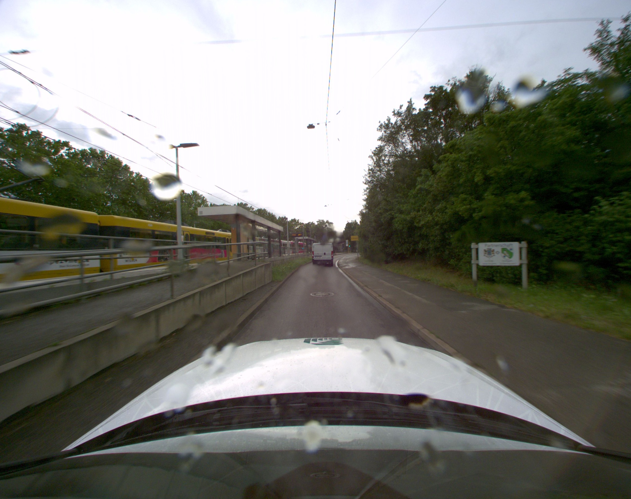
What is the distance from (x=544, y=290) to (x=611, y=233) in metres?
1.84

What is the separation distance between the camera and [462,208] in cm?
808

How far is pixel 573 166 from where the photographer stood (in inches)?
307

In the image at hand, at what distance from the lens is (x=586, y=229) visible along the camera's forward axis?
19.6 feet

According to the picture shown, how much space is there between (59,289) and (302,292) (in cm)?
599

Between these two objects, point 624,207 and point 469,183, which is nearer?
point 624,207

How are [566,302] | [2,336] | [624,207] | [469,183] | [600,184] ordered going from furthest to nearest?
[469,183] → [600,184] → [624,207] → [566,302] → [2,336]

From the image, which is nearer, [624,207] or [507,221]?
[624,207]

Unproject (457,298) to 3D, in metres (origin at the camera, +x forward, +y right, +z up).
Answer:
(6.09, 3.55, -1.29)

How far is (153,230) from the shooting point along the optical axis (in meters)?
13.9

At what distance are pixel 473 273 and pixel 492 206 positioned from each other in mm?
2494

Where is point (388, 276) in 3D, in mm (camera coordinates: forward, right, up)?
(11316, 3305, -1339)

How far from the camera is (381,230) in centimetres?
1731

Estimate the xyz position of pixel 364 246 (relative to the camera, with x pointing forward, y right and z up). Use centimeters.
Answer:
(2661, 502, 20)

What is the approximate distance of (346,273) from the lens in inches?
582

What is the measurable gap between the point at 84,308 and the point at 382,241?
683 inches

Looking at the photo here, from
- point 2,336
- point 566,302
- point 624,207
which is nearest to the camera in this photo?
point 2,336

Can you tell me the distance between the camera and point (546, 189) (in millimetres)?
7252

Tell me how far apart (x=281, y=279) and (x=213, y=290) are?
5.72m

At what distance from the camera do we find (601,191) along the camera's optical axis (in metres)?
6.35

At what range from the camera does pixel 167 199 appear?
1732 inches

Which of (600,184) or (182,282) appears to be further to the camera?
(600,184)

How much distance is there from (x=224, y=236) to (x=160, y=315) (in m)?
20.4
